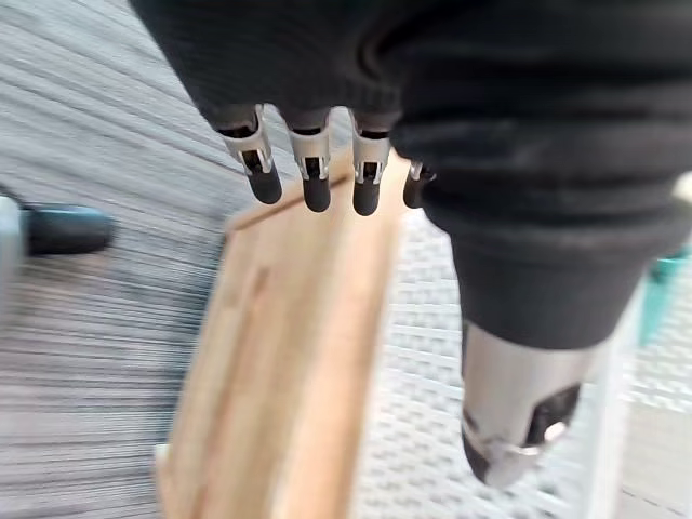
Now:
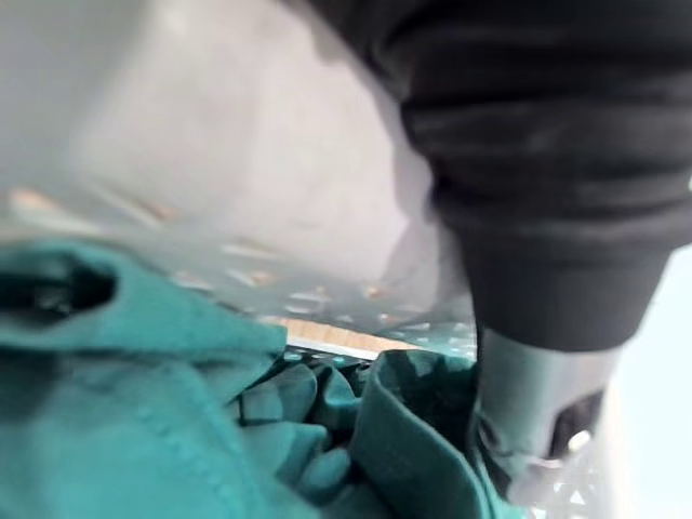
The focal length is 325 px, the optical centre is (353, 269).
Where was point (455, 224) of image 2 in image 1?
on the gripper
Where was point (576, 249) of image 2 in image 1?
moved
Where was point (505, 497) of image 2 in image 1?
on the gripper
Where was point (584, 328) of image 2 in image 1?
on the gripper
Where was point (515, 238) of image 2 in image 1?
on the gripper
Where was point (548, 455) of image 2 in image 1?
on the gripper
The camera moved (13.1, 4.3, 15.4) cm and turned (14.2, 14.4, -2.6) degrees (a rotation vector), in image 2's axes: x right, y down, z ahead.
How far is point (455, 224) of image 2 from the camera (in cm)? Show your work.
In image 1: it moves with the camera, so can't triangulate
Estimated depth ≈ 6.2 cm
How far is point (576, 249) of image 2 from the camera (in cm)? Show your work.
In image 1: it moved, so can't triangulate
Estimated depth ≈ 7.7 cm
